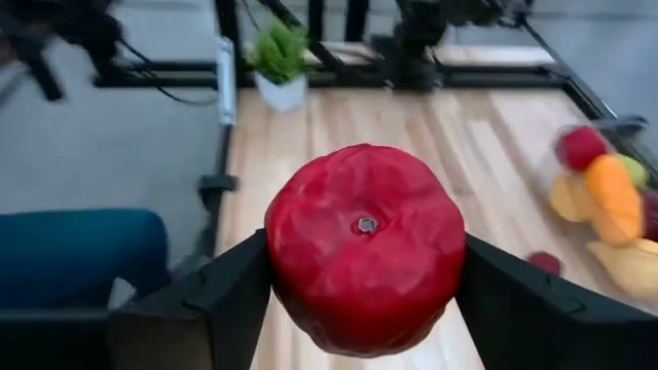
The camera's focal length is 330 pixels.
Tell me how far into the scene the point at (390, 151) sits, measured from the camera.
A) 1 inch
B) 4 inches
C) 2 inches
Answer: B
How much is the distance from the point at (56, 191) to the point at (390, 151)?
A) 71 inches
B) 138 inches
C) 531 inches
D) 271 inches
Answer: A
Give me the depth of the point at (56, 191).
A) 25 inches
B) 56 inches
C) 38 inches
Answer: B
